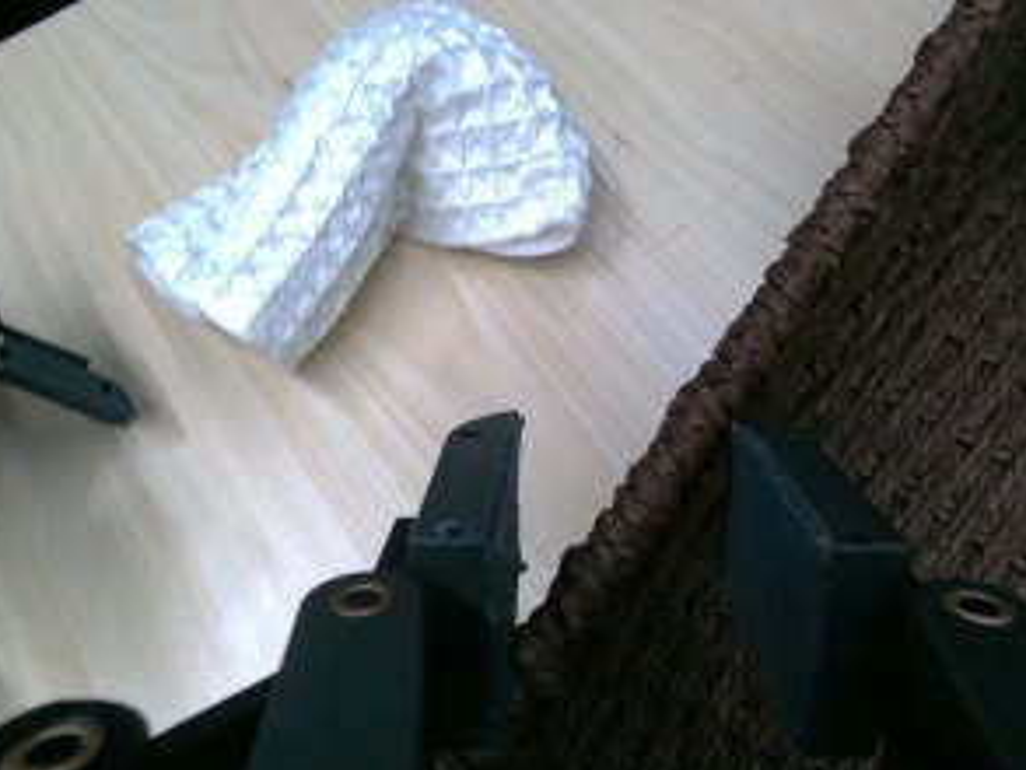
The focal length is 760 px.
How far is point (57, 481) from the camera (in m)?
0.244
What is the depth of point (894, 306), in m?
0.227
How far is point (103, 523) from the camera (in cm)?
23.6
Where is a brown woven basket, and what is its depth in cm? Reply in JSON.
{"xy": [1010, 327], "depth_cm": 22.1}
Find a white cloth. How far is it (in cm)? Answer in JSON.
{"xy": [428, 148], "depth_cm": 24.2}
